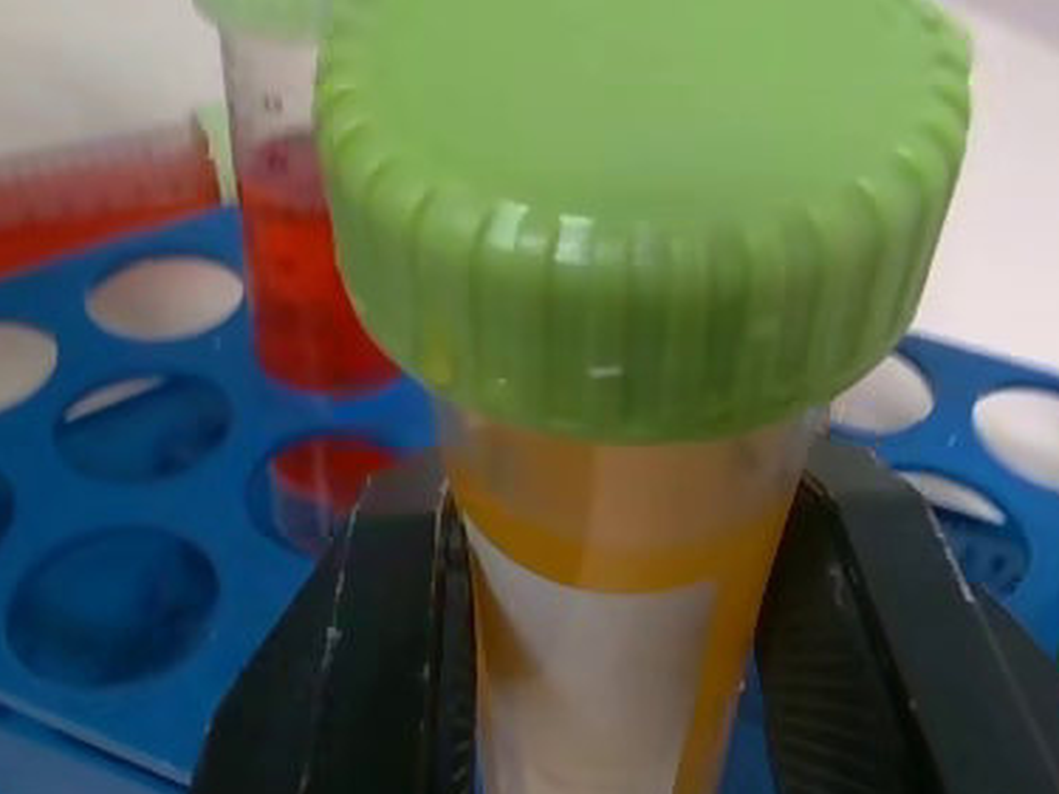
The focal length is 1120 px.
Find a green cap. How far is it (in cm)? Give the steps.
Location: (642, 145)
Opposite edges: (326, 172), (955, 172)
Size in the image = 955 - 326 = 629 px
Physical size ≈ 3.3 cm
Depth = focal length · physical size / size in the image = 1120 · 3.3 / 629 = 5.9 cm
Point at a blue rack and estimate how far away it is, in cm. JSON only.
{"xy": [26, 654], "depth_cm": 14.8}
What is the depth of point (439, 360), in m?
0.060
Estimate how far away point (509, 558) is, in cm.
7.4
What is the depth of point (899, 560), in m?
0.072
